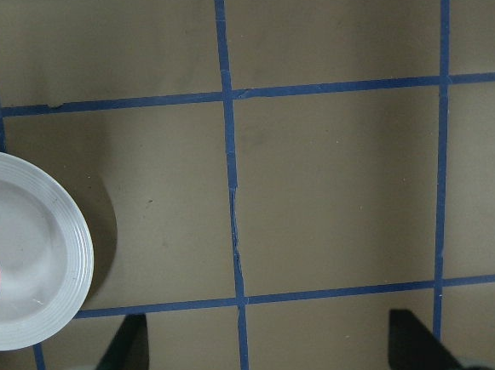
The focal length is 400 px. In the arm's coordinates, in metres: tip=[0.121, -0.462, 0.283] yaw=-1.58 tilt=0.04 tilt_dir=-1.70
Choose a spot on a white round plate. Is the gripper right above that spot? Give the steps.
White round plate: pixel (21, 218)
Going straight down, the gripper lands at: (237, 199)
Gap right in the picture ≈ -0.237 m
Gap up in the picture ≈ -0.011 m
Picture right, in the arm's axes = (cos(yaw), sin(yaw)) = (cos(-1.58), sin(-1.58)) = (-0.009, -1.000)
Picture up, in the arm's axes = (-sin(yaw), cos(yaw)) = (1.000, -0.009)
Move = gap right × picture right + gap up × picture up = -0.237 × (-0.009, -1.000) + (-0.011) × (1.000, -0.009) = (-0.009, 0.237) m
Goal = tip + move = (0.121, -0.462) + (-0.009, 0.237) = (0.112, -0.225) m
Distance to move = √((-0.009)² + 0.237²) = 0.237 m
Lined up (within 0.02 m)? 0.237 ≥ 0.02, so no
